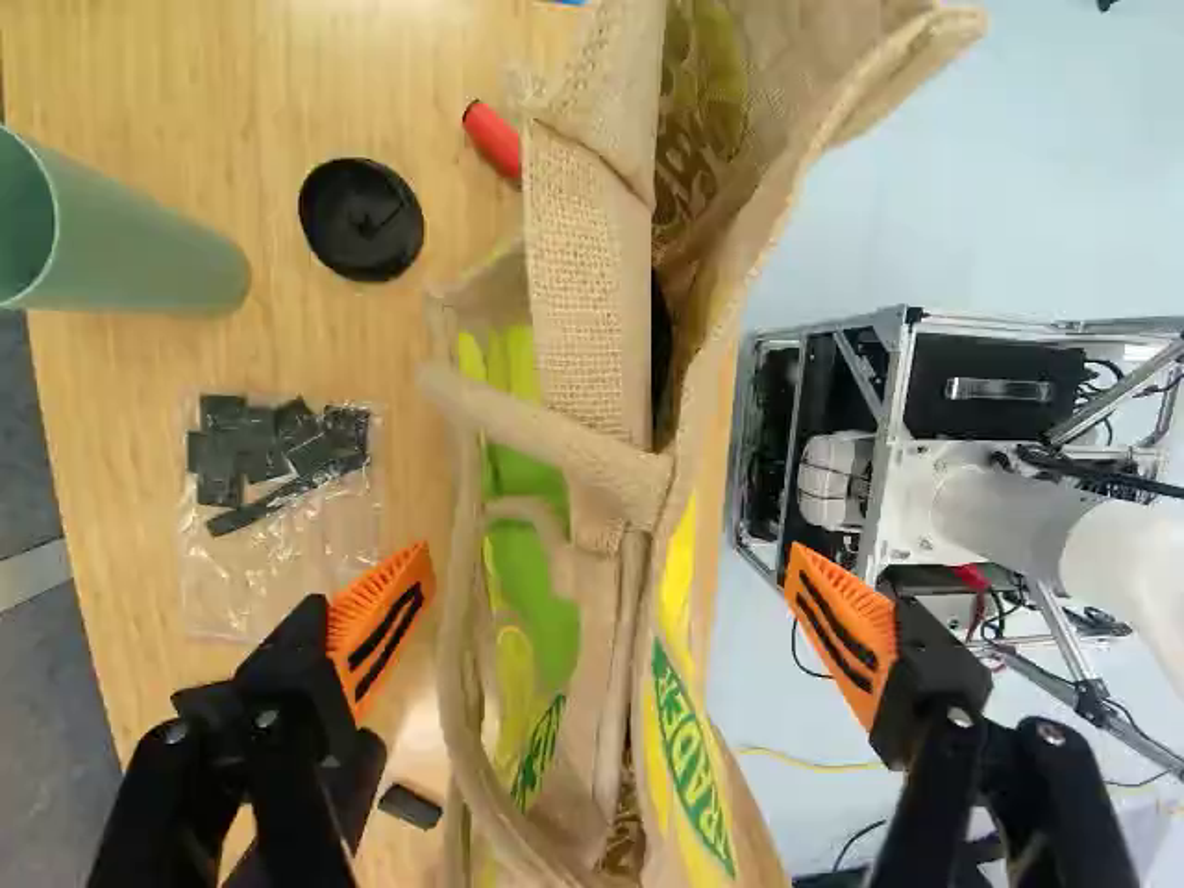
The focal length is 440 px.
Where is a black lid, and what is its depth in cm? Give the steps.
Location: (361, 219)
Endpoints: (300, 220), (422, 220)
Size in pixels = 422 - 300 = 122 px
Real size ≈ 9.0 cm
Distance from the camera = focal length · real size / size in pixels = 440 · 9.0 / 122 = 32.5 cm
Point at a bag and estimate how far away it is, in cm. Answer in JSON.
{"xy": [591, 354], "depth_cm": 11.7}
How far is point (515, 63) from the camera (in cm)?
34.2
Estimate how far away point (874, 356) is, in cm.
68.1
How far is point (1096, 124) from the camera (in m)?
1.109
